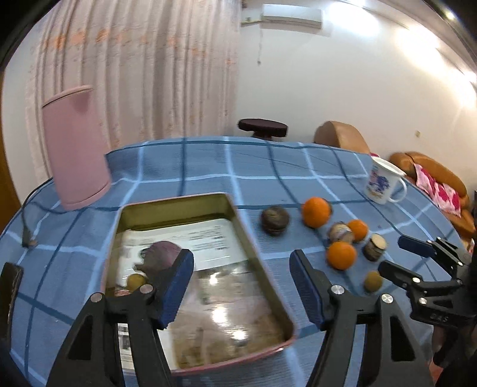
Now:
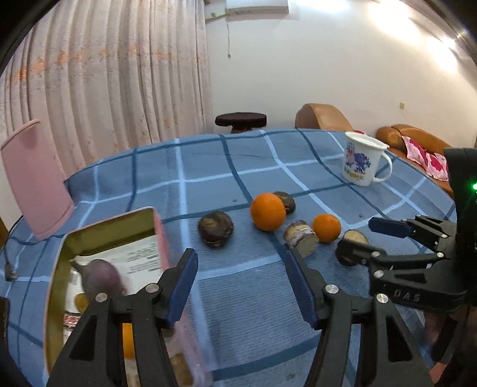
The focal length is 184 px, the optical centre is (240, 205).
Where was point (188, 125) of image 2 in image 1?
[211, 124]
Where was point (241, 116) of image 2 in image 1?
[263, 123]
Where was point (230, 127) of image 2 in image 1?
[251, 132]
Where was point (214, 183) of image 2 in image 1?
[262, 183]
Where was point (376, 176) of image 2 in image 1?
[391, 197]
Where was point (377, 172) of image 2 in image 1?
[393, 194]
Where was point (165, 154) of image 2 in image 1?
[214, 149]
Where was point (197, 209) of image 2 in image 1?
[251, 202]
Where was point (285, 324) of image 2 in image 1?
hidden
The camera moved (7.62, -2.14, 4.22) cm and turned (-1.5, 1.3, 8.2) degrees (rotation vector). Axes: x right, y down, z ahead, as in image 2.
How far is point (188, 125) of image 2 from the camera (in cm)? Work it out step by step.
In image 1: (211, 124)
Lens distortion: too large to triangulate
Depth by eye ≈ 191.1 cm
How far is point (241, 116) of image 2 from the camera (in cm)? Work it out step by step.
In image 1: (263, 123)
Lens distortion: too large to triangulate
Depth by eye ≈ 203.0 cm
